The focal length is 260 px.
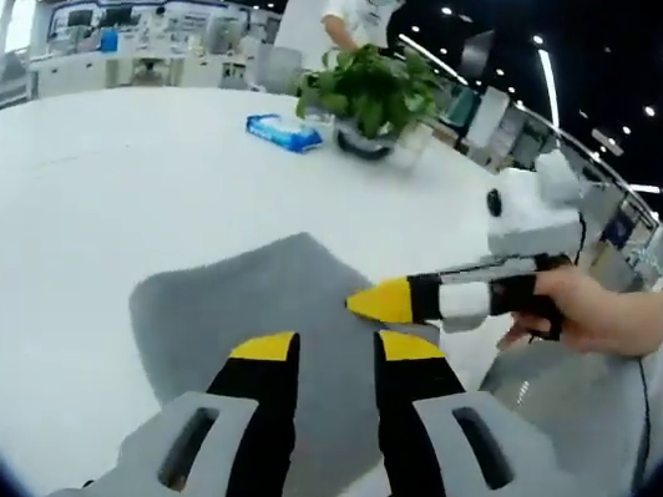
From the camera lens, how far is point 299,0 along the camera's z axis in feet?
8.207

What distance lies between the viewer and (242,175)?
0.407 m

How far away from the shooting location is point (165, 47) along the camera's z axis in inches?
72.61

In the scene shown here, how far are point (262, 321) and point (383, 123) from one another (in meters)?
0.524

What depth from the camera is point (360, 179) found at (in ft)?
1.791

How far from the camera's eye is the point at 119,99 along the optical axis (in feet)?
1.686

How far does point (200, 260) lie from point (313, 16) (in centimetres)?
376.5

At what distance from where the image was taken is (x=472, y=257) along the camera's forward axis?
1.491 feet

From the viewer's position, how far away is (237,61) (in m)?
2.224

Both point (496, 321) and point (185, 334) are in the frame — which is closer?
point (185, 334)

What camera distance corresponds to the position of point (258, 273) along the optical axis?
20.9 centimetres

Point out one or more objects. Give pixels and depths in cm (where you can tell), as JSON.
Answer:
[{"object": "white table", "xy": [71, 219]}, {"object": "grey towel", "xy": [258, 307], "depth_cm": 19.5}]

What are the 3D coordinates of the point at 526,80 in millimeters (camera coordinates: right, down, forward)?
(3806, -3101, 3230)

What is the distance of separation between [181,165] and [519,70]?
18.519 ft

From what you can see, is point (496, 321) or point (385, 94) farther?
point (385, 94)

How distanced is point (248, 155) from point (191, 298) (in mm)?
370

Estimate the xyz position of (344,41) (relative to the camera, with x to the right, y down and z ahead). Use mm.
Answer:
(72, -1091, 1086)

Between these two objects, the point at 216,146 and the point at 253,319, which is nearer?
the point at 253,319
